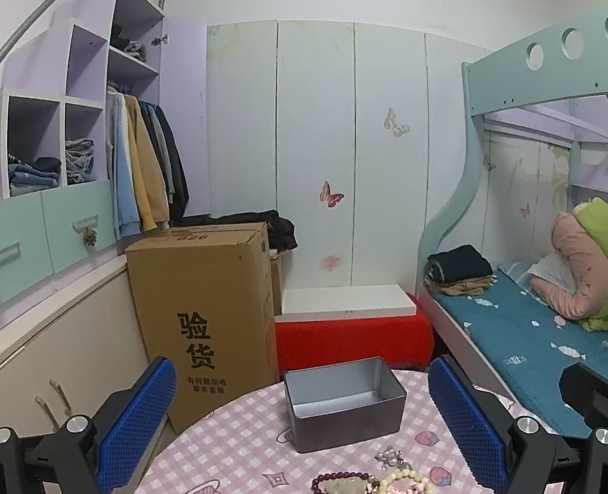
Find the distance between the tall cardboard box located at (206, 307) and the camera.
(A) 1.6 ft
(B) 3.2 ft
(B)

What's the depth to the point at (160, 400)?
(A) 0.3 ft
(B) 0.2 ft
(A)

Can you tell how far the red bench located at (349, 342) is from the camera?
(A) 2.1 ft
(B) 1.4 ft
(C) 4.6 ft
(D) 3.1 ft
(C)

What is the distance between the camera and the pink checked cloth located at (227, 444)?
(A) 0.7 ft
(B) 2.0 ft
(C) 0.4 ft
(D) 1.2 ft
(D)

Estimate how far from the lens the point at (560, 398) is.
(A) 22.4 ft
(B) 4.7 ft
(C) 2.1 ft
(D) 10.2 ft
(C)

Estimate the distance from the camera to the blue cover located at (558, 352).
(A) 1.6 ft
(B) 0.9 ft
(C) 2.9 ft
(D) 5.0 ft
(C)

